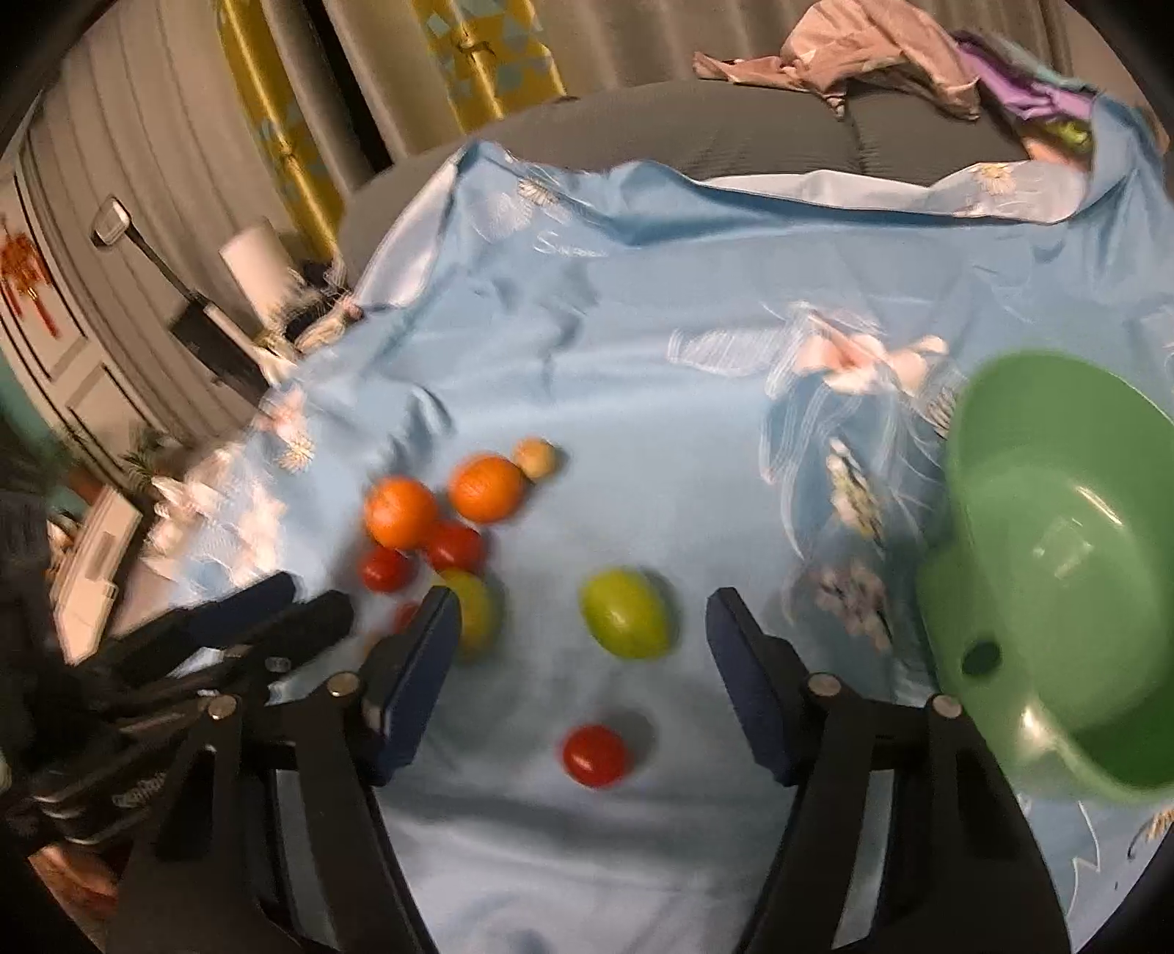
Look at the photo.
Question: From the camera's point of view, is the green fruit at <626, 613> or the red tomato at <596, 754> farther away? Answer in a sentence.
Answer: Of the red tomato at <596, 754> and the green fruit at <626, 613>, the more remote from the camera is the green fruit.

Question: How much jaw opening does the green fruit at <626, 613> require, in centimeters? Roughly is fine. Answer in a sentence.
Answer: To fit around the green fruit at <626, 613>, the fingers should spread 3 cm.

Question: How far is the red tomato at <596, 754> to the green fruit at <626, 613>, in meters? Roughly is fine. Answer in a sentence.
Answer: The segment joining the red tomato at <596, 754> and the green fruit at <626, 613> has a length of 0.06 m.

